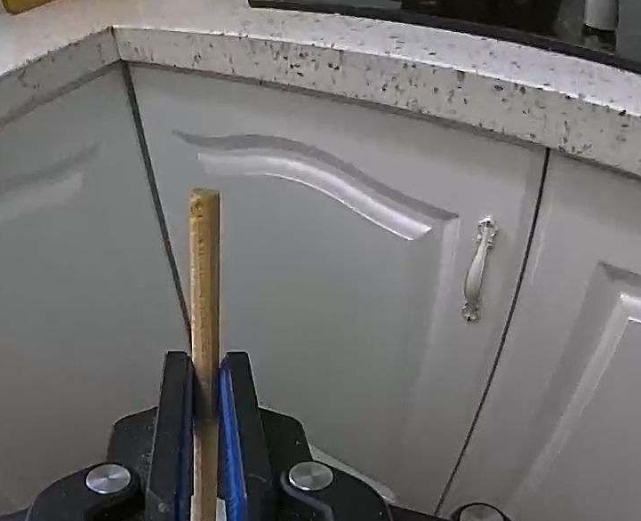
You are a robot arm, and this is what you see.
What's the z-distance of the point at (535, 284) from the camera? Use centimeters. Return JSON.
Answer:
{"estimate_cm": 43.4}
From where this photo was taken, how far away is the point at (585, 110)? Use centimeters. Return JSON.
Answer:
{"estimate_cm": 31.0}
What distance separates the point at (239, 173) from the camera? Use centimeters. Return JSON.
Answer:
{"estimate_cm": 56.2}
